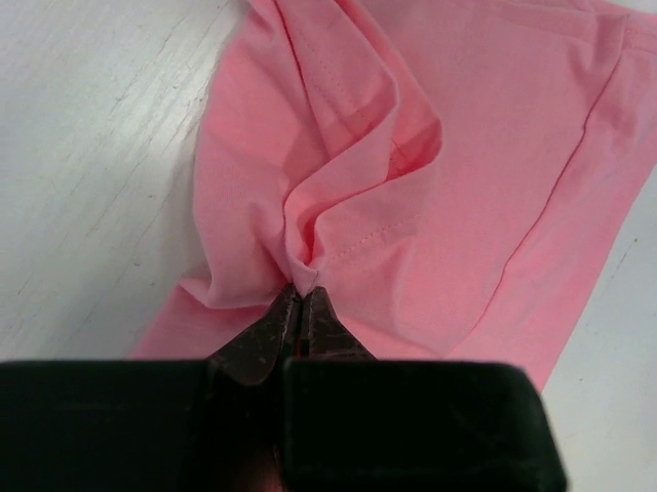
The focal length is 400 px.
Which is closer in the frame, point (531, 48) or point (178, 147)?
point (178, 147)

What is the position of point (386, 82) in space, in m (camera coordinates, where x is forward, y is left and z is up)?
(0.156, -0.026, 0.065)

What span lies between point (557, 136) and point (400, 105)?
90mm

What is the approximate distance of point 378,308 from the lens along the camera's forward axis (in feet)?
0.575

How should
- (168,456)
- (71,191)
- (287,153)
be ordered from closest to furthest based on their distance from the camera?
1. (168,456)
2. (71,191)
3. (287,153)

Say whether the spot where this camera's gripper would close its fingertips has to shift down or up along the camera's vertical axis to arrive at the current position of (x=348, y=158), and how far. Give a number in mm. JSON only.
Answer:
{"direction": "up", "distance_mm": 52}

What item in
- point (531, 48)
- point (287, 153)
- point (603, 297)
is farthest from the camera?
point (603, 297)

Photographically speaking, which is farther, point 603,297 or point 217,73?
point 603,297

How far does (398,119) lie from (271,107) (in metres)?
0.053

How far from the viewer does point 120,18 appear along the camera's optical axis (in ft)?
0.434

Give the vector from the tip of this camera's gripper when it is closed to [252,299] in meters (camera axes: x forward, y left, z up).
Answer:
(0.003, 0.021, -0.002)

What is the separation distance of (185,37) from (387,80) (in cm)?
7.6

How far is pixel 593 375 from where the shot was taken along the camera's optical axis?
245mm

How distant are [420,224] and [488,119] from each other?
0.190 feet

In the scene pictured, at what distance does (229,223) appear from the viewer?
0.145 metres

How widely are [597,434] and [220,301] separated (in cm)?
26.0

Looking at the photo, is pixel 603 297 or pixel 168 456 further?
pixel 603 297

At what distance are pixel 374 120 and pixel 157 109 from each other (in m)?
0.081

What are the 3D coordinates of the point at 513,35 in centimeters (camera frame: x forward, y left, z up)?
(18.3, -8.9, 9.9)

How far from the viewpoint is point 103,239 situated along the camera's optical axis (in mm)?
140

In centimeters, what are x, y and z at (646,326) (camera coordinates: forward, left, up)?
(25.7, -21.0, -4.9)

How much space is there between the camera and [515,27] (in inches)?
7.19

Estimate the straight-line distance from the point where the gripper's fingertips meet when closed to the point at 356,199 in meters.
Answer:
0.042

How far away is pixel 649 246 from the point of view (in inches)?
9.67

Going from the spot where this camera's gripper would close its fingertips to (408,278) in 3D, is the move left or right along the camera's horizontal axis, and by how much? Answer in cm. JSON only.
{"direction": "right", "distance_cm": 4.4}

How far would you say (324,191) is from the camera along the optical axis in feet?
0.518

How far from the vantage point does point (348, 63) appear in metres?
0.153
